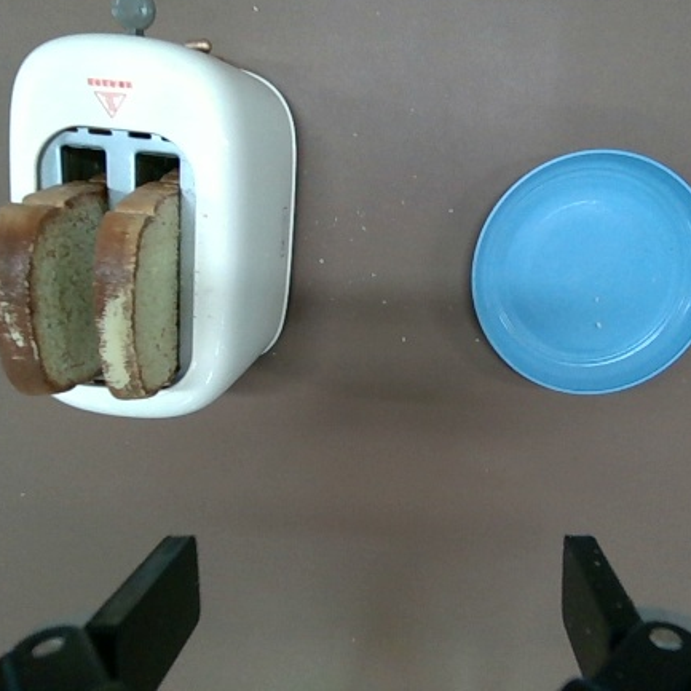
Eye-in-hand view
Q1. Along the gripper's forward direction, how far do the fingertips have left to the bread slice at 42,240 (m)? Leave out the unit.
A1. 0.133

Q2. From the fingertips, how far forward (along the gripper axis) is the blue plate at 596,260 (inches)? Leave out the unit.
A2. 13.9

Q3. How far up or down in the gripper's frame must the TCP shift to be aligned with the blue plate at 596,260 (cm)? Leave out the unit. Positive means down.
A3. -7.6

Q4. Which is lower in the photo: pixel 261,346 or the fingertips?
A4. the fingertips

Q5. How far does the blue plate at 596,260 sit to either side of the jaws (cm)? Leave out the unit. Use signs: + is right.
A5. 15.3

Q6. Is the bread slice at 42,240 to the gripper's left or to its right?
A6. left

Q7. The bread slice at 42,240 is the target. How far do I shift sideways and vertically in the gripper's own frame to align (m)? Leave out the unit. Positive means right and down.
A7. -0.169, -0.086

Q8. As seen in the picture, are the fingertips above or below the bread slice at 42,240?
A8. below

